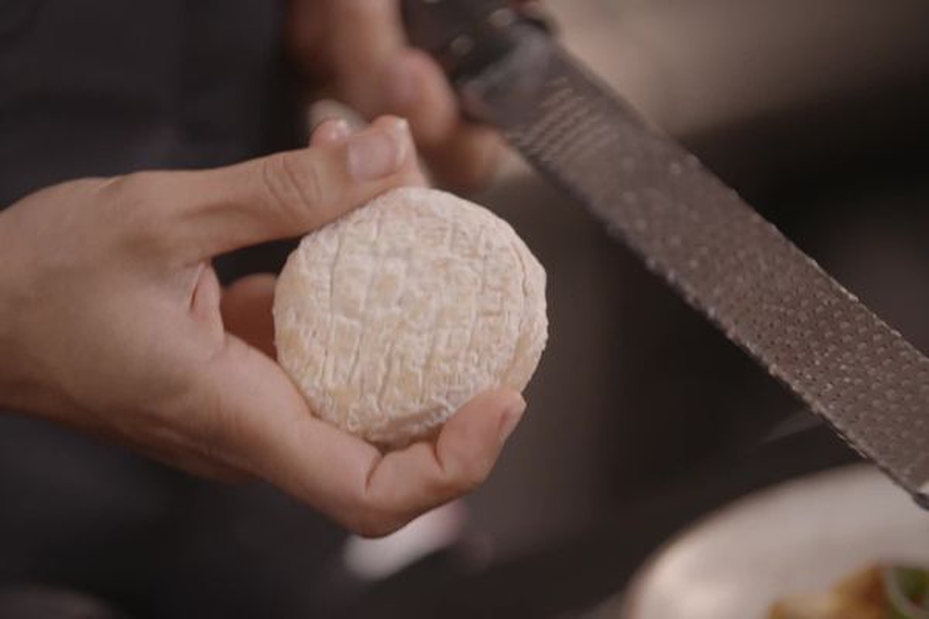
How wide must the gripper open to fit around the goat cheese round?
[A] 12 mm [B] 36 mm [C] 63 mm [D] 21 mm
Answer: C
